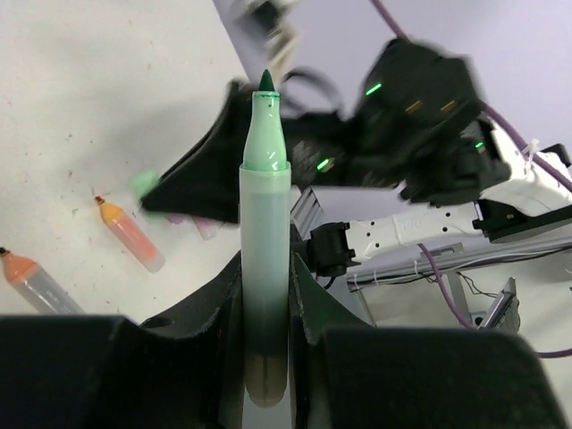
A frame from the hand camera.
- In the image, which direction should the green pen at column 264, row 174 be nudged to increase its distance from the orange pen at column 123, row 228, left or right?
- right
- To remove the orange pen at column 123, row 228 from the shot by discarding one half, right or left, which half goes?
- left
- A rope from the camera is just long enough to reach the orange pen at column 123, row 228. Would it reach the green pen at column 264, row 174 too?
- yes
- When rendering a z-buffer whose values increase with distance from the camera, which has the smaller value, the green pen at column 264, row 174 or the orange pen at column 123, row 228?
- the green pen
